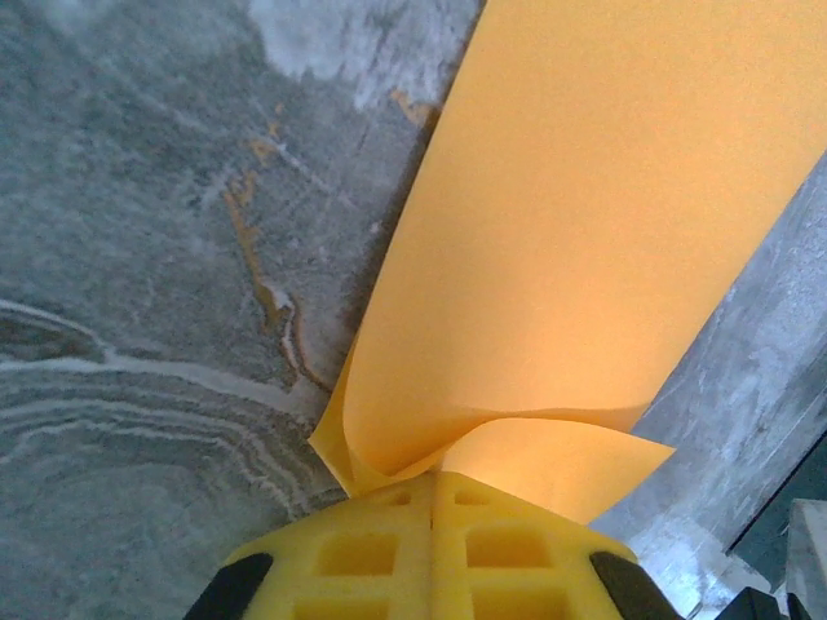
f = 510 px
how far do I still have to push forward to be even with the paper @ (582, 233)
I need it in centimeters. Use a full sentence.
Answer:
Along the gripper's pointing direction, the paper @ (582, 233) lies ahead of the fingertips by 0.6 cm.
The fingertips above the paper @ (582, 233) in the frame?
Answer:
No.
